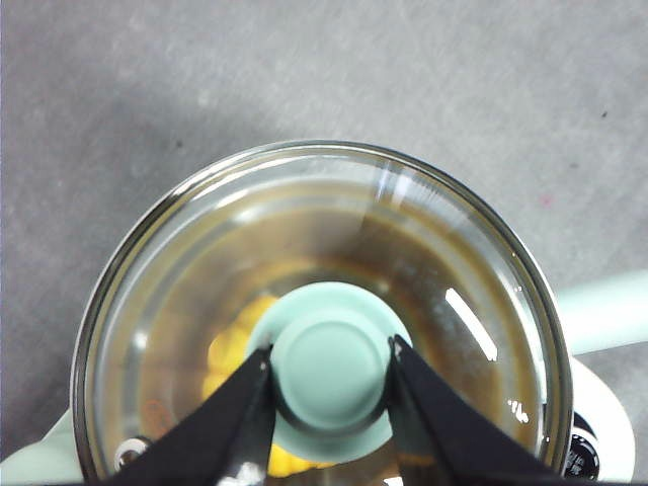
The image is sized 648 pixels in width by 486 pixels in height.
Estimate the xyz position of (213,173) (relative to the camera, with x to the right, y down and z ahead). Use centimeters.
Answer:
(-4.0, -2.4, 15.7)

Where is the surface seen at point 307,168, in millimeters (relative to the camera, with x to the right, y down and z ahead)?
(-9, -27, 162)

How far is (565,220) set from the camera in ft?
1.111

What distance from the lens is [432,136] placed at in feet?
1.151

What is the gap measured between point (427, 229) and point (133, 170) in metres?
0.250

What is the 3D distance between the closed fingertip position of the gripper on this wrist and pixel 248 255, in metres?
0.054

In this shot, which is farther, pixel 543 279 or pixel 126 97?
pixel 126 97

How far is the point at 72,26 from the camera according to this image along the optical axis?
35.9 centimetres

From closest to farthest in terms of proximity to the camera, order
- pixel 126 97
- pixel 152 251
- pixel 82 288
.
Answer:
pixel 152 251, pixel 82 288, pixel 126 97

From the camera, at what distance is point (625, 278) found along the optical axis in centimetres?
21.1

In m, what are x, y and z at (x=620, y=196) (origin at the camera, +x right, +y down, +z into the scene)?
(0.215, -0.035, 0.345)

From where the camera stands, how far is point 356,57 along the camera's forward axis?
36.5cm

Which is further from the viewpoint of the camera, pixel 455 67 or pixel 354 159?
pixel 455 67

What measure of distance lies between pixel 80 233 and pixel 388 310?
0.274m

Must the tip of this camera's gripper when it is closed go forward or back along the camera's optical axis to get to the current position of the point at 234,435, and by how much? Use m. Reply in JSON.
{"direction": "back", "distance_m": 0.041}

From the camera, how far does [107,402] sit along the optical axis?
0.148 metres

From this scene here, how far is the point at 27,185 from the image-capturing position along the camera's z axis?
0.326 meters

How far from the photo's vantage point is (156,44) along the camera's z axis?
35.9 centimetres

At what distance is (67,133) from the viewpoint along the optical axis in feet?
1.108

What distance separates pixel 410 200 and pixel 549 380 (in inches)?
2.96

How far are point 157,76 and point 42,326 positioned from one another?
0.647ft

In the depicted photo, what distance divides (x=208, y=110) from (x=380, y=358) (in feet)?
0.952

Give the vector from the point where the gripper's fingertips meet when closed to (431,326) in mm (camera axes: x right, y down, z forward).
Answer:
(34, 0, 39)

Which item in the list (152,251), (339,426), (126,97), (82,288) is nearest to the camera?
(339,426)

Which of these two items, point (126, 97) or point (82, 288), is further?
point (126, 97)

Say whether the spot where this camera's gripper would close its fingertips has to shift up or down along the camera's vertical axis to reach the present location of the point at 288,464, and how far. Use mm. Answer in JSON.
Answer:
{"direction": "down", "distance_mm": 46}

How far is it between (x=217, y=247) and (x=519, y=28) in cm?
34.1
